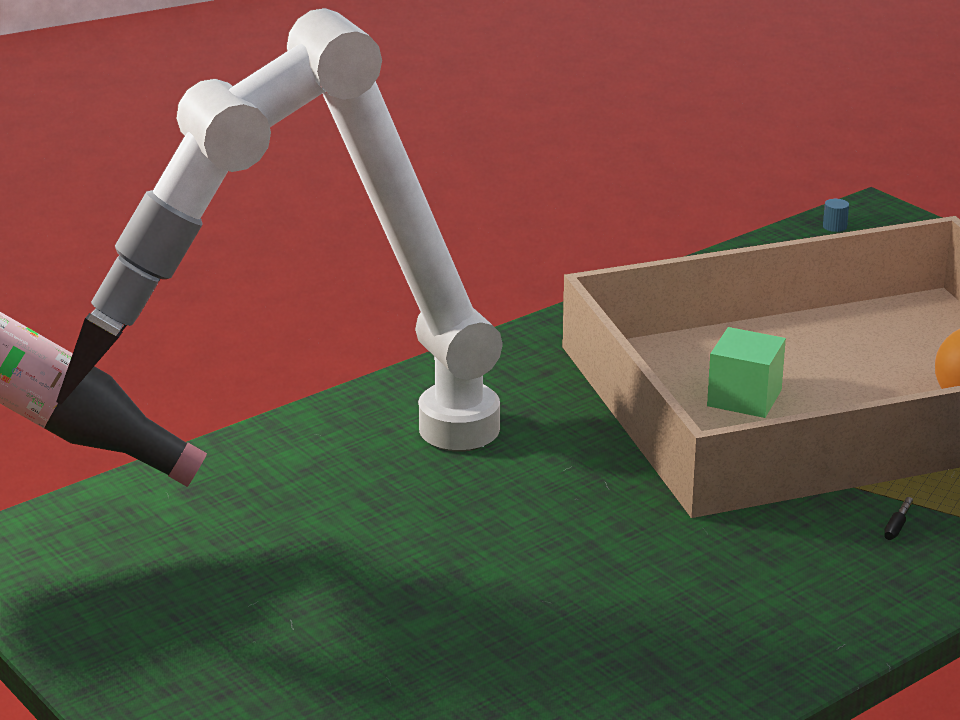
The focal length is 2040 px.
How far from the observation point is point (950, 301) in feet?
6.416

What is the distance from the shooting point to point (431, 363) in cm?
185.9

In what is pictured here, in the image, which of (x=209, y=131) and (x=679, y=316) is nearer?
(x=209, y=131)

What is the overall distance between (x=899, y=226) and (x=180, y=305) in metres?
1.641

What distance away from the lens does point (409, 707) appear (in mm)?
1427

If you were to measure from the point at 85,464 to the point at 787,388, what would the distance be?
1370mm

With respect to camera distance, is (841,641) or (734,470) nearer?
(841,641)

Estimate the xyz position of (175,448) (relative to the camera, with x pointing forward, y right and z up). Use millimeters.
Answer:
(1553, -232, -68)

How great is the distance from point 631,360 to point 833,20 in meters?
2.958

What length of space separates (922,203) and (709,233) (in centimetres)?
41.3

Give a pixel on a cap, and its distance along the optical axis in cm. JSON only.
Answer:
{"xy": [836, 215], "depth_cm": 209.1}

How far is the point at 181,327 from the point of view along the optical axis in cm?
325.0

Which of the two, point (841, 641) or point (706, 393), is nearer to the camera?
point (841, 641)

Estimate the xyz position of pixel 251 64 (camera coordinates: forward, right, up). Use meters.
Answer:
(4.267, -0.479, 0.619)

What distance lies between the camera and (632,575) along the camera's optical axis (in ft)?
5.140

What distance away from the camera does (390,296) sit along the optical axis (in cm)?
334.2

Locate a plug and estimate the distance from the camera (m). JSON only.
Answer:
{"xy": [897, 520], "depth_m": 1.612}

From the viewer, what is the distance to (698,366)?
184.5cm

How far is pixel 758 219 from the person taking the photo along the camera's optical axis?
3.599 metres
